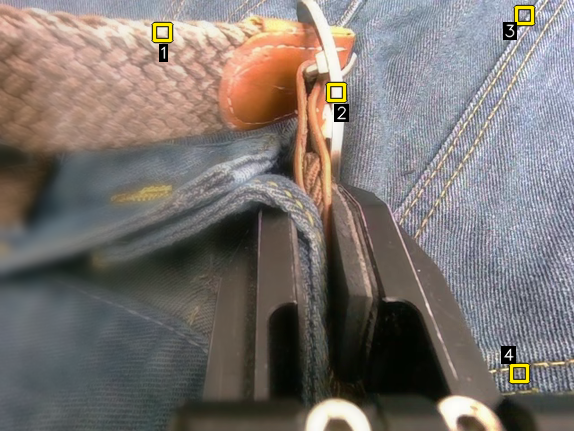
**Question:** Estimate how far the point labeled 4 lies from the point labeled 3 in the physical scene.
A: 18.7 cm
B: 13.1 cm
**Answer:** B: 13.1 cm

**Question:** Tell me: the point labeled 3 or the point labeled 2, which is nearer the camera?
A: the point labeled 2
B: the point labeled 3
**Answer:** A: the point labeled 2

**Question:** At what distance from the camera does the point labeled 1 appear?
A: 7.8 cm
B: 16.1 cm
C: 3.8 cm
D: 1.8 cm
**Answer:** A: 7.8 cm

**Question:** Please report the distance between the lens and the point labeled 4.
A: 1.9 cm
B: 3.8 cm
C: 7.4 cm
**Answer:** C: 7.4 cm

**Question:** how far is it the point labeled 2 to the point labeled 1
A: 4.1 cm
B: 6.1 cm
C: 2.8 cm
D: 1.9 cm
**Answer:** A: 4.1 cm

